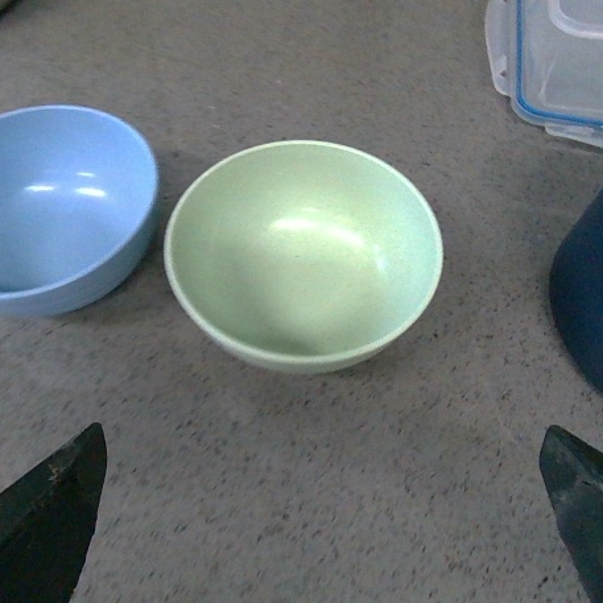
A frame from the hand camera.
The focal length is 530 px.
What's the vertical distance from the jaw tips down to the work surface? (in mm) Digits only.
158
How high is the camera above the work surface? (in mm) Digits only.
256
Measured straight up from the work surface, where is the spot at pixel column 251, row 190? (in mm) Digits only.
38
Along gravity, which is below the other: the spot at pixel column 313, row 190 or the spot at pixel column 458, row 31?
spot at pixel column 458, row 31
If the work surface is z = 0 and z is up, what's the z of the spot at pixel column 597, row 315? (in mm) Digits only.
37
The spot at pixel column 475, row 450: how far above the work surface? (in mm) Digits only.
0
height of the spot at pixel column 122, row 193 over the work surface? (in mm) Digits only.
20
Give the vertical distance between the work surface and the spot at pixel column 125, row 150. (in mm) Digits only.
45
